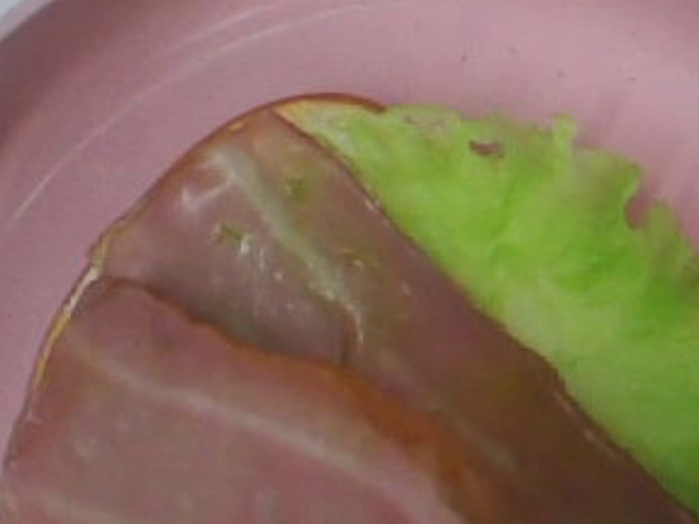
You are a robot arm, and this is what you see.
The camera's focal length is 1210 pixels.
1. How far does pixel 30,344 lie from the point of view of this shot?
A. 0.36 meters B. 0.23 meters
B
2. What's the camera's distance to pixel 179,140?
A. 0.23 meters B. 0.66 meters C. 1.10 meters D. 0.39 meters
A
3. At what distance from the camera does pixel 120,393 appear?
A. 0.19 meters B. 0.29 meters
A
